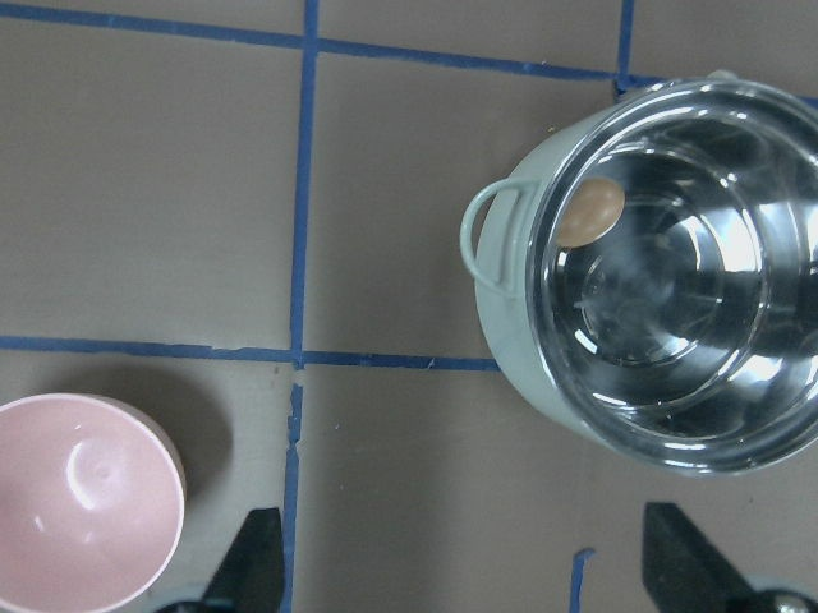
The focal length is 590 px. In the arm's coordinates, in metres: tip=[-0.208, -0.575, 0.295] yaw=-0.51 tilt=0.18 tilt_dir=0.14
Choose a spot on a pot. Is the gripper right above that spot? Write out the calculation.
Pot: at (662, 337)
Where the gripper would land: (375, 381)
Error right in the picture ≈ 0.213 m
Error up in the picture ≈ 0.031 m
Picture right, in the arm's axes = (cos(yaw), sin(yaw)) = (cos(-0.51), sin(-0.51)) = (0.873, -0.488)
Picture up, in the arm's axes = (-sin(yaw), cos(yaw)) = (0.488, 0.873)
Move = error right × picture right + error up × picture up = 0.213 × (0.873, -0.488) + 0.031 × (0.488, 0.873) = (0.201, -0.077) m
Goal = tip + move = (-0.208, -0.575) + (0.201, -0.077) = (-0.007, -0.652) m
Length of the move = √(0.201² + (-0.077)²) = 0.215 m
Lined up (within 0.02 m)? 0.215 ≥ 0.02, so no
